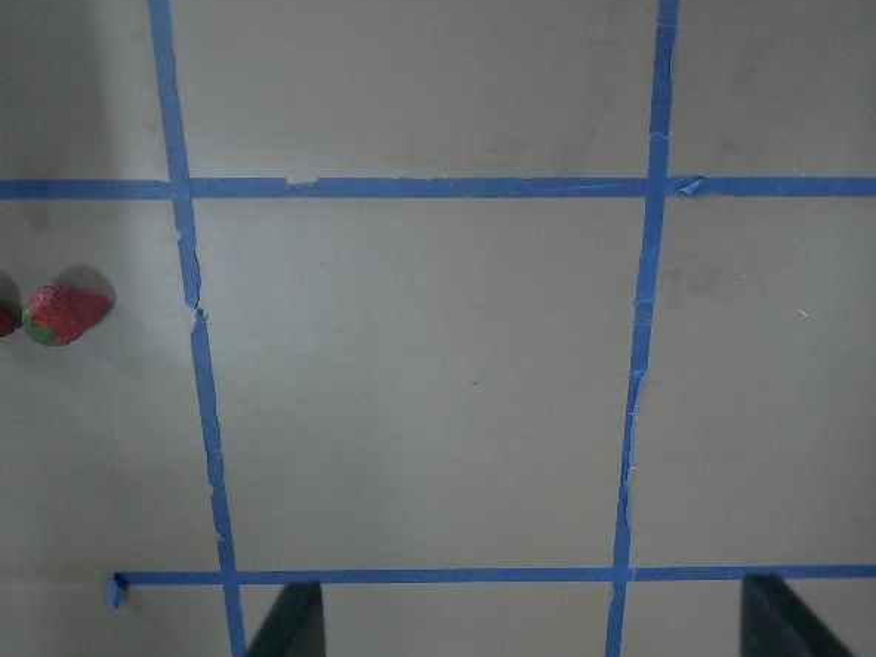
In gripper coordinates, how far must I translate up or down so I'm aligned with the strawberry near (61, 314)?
Shift 0.055 m up.
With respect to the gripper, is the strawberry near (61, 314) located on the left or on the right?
Left, judging by the image.
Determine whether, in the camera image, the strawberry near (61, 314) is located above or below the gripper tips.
In the camera image, the strawberry near (61, 314) is above the gripper tips.
